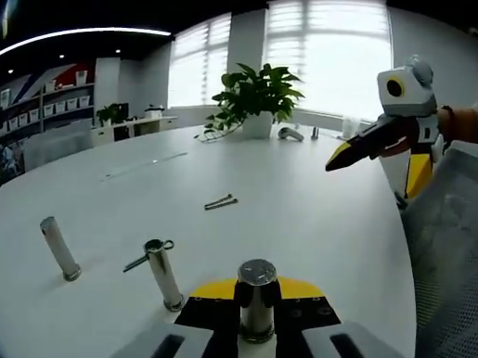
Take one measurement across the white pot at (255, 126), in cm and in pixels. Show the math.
Real size ≈ 12.9 cm
Edge pixels: (242, 125), (271, 125)
Size in pixels = 271 - 242 = 29 px
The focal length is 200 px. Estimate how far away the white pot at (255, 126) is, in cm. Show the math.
Depth = focal length × real size / size in pixels = 200 × 12.9 / 29 = 89.0 cm
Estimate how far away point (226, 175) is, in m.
0.404
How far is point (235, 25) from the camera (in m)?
2.272
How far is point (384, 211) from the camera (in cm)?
29.1
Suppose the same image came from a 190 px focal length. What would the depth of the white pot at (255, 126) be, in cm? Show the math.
Depth = focal length × real size / size in pixels = 190 × 12.9 / 29 = 84.5 cm
